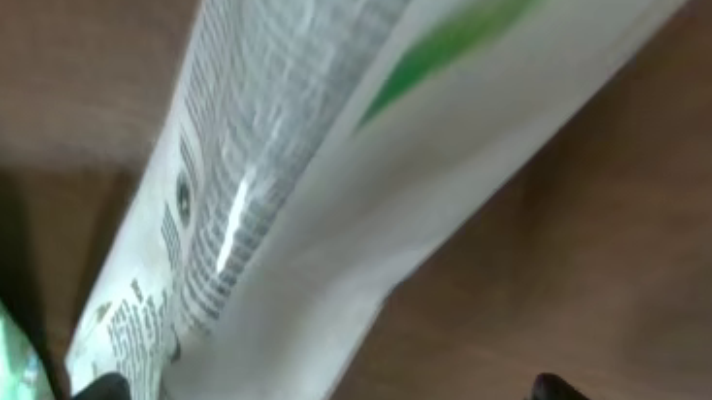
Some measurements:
Checking the point at 375,317 against the point at 575,101, the one with less depth is the point at 575,101.
Between the point at 253,389 and the point at 711,119, the one closer to the camera is the point at 711,119.
The camera is separated from the point at 365,206 by 0.101 m.
The point at 489,317 appears at a camera distance of 0.113 m.
Relative to the camera, the point at 315,247 sits at a depth of 0.105 m.
The point at 489,317 and the point at 375,317 are 0.023 m apart.
